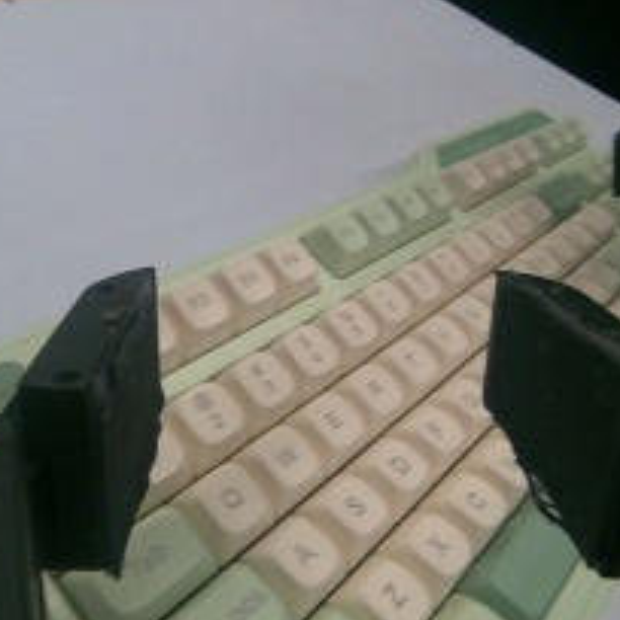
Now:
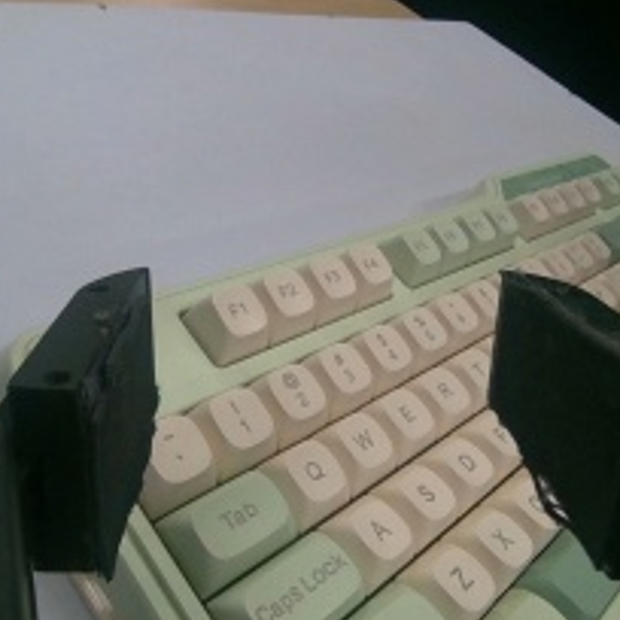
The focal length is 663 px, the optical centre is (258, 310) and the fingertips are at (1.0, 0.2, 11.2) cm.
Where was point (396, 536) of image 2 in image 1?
[322, 559]
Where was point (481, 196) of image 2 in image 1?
[415, 167]
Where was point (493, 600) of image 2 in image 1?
[431, 612]
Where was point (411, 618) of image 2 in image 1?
out of view
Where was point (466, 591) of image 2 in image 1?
[399, 609]
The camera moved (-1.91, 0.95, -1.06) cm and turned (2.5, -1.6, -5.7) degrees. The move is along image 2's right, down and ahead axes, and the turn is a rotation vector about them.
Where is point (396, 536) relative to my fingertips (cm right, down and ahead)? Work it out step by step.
Match in image 1: (322, 559)
Lens distortion: small
Without the rotation = (322, 559) rotated by (-2.5, 1.6, 5.7) degrees = (315, 599)
Disparity in x = 315 - 396 = -81 px
Pixels from centre = 315 - 258 = 57 px
Depth = (focal length × move right - pixels from centre × move ahead) / disparity = (663 × (-1.91) - 57 × (-1.06)) / (-81) = (-1266.33 - (-60.42)) / (-81) = -1205.91 / (-81) = 14.9 cm
Right of the camera = (x - centre x) × depth / focal length = (396 - 258) × 14.9 / 663 = 3.1 cm
Down from the camera = (y - centre y) × depth / focal length = (536 - 310) × 14.9 / 663 = 5.1 cm
From the fingertips = (right, down, depth) - fingertips = (3.1, 5.1, 14.9) - (1.0, 0.2, 11.2) = (2.1, 4.9, 3.7) cm
Between the fingers? no
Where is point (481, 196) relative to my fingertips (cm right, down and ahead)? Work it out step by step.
Match in image 1: (415, 167)
Lens distortion: small
Without the rotation = (415, 167) rotated by (-2.5, 1.6, 5.7) degrees = (445, 213)
Disparity in x = 445 - 481 = -36 px
Pixels from centre = 445 - 258 = 187 px
Depth = (focal length × move right - pixels from centre × move ahead) / disparity = (663 × (-1.91) - 187 × (-1.06)) / (-36) = (-1266.33 - (-198.22)) / (-36) = -1068.11 / (-36) = 29.7 cm
Right of the camera = (x - centre x) × depth / focal length = (481 - 258) × 29.7 / 663 = 10.0 cm
Down from the camera = (y - centre y) × depth / focal length = (196 - 310) × 29.7 / 663 = -5.1 cm
From the fingertips = (right, down, depth) - fingertips = (10.0, -5.1, 29.7) - (1.0, 0.2, 11.2) = (9.0, -5.3, 18.5) cm
Between the fingers? no
